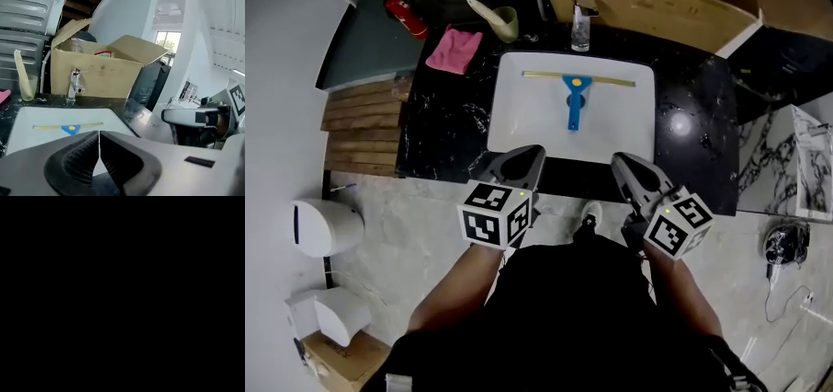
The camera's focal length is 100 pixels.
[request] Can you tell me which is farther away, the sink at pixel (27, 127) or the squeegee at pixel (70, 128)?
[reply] The squeegee
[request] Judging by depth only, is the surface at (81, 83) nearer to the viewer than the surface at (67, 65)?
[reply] No
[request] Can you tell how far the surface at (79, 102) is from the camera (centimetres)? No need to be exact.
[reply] 46 centimetres
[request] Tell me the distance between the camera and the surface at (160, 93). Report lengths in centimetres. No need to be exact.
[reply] 171 centimetres
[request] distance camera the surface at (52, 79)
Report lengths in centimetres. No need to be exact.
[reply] 40 centimetres
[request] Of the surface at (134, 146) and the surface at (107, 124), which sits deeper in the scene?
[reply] The surface at (107, 124)
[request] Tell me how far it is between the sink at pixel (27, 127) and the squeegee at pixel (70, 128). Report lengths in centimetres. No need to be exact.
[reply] 15 centimetres
